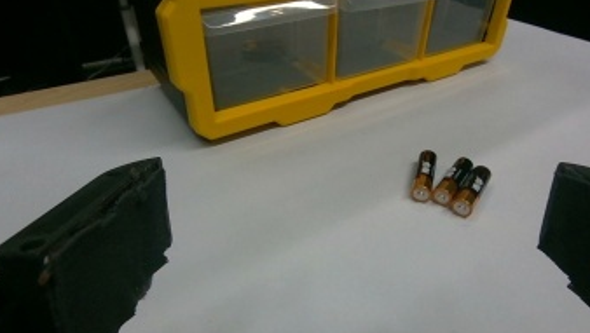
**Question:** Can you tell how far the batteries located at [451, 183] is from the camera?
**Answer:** 25.8cm

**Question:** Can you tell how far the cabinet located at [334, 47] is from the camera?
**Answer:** 33.9cm

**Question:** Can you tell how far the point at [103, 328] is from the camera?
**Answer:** 6.9cm

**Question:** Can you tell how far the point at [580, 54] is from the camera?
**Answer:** 49.5cm

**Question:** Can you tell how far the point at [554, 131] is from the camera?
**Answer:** 33.9cm

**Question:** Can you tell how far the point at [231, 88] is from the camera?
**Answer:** 31.3cm

